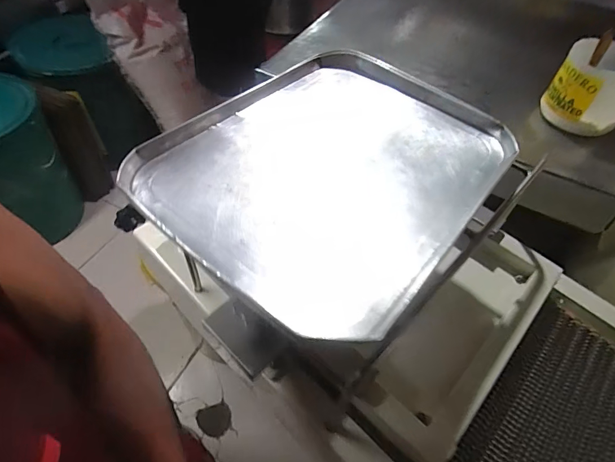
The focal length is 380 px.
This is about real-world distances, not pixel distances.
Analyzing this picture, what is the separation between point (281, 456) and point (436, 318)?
782 mm

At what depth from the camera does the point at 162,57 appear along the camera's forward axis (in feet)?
4.55

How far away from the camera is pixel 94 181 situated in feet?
5.03

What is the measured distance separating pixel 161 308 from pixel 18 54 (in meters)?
1.01

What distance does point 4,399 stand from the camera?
7.27 inches

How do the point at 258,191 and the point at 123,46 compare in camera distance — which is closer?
the point at 258,191

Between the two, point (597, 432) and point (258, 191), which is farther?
point (597, 432)

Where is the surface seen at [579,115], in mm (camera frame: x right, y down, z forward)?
(556, -236, 779)

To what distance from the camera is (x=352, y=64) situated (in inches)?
24.87

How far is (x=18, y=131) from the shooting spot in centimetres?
119.4

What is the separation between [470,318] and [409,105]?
1.122 ft

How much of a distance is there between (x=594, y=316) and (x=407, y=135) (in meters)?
0.45

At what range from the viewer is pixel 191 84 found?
4.782ft

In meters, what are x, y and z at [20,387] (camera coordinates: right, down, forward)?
(-0.149, 0.081, 0.196)

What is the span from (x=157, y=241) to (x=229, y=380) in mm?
738

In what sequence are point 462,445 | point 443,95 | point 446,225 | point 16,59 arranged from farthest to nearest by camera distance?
point 16,59 → point 443,95 → point 462,445 → point 446,225

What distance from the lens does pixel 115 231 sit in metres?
1.63

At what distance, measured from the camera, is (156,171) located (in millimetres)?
460

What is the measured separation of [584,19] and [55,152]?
1757 mm

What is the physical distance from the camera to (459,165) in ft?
1.68

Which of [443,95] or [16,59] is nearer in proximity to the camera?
[443,95]

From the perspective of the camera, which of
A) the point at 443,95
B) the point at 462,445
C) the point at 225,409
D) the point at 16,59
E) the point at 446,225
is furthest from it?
the point at 16,59

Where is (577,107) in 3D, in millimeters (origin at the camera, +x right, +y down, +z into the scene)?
(549, -251, 775)
